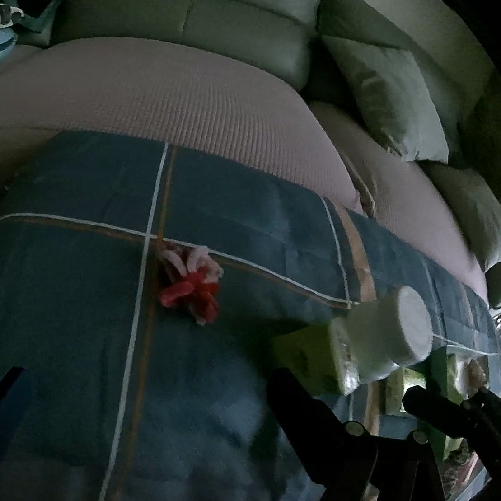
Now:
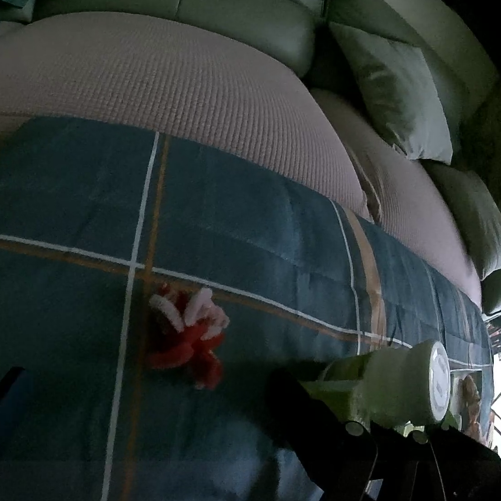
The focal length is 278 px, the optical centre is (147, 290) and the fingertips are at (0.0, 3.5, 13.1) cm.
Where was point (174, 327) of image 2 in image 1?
[179, 272]
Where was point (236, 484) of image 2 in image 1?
[239, 426]
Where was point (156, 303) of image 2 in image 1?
[165, 255]
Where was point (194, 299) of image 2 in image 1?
[194, 252]
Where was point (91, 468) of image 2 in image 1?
[108, 393]
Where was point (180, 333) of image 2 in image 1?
[183, 276]
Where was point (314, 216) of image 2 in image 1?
[302, 207]
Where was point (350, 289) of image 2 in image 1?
[338, 266]
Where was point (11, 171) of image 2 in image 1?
[47, 170]
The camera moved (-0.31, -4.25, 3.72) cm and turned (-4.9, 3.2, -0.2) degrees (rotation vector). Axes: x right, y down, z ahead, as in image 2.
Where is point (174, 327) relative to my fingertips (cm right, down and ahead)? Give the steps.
Match in image 1: (179, 272)
Lens distortion: small
With the camera's turn undone = (179, 272) rotated by (4.9, -3.2, 0.2) degrees = (164, 248)
Shift in y = 248 - 327 = -79 px
Pixels from centre = 248 - 290 = -42 px
Depth = (focal length × move down - pixels from centre × move ahead) / shift = (278 × (-4.25) - (-42) × 3.72) / (-79) = (-1181.5 - (-156.24)) / (-79) = -1025.26 / (-79) = 13.0 cm
Right of the camera = (x - centre x) × depth / focal length = (174 - 147) × 13.0 / 278 = 1.3 cm
Down from the camera = (y - centre y) × depth / focal length = (327 - 290) × 13.0 / 278 = 1.7 cm
Offset = (right, down, depth) - fingertips = (1.3, 1.7, 13.0) - (0.0, 3.5, 13.1) = (1.3, -1.8, -0.1) cm
Would the fingertips close on that exact spot? maybe
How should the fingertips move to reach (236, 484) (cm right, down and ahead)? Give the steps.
Match in image 1: (239, 426)
Lens distortion: too large to triangulate
Depth ≈ 12.9 cm
Right of the camera ≈ 5.2 cm
Down from the camera ≈ 11.5 cm
Offset = (right, down, depth) - fingertips = (5.2, 11.5, 12.9) - (0.0, 3.5, 13.1) = (5.2, 8.0, -0.2) cm
Would the fingertips close on that exact spot? no
